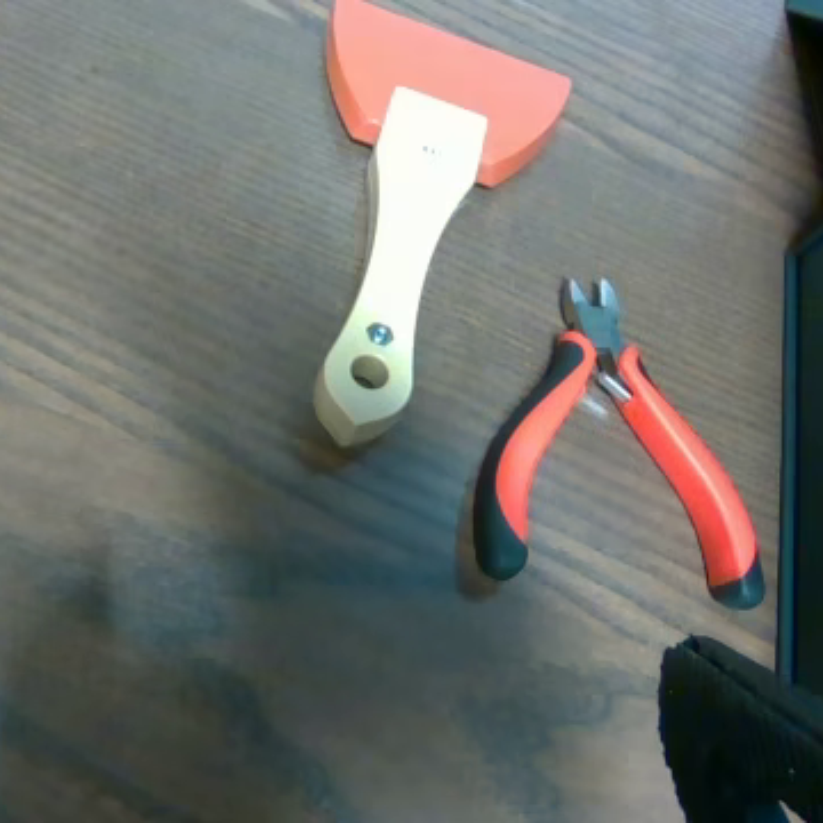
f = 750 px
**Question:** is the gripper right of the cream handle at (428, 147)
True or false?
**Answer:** false

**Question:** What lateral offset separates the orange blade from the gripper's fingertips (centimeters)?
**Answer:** 2.9cm right

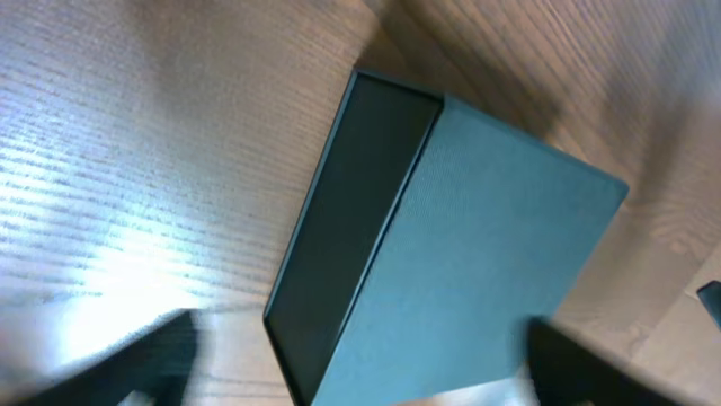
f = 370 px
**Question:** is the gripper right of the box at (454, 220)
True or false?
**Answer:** false

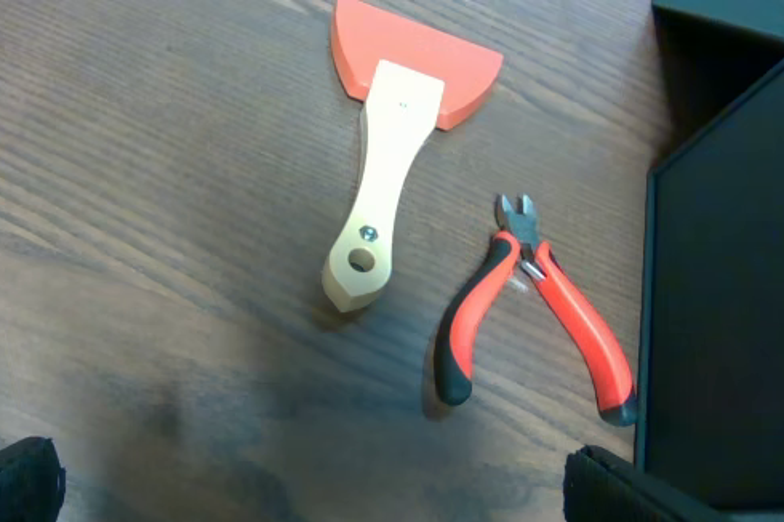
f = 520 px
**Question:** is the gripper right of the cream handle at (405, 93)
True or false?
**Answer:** false

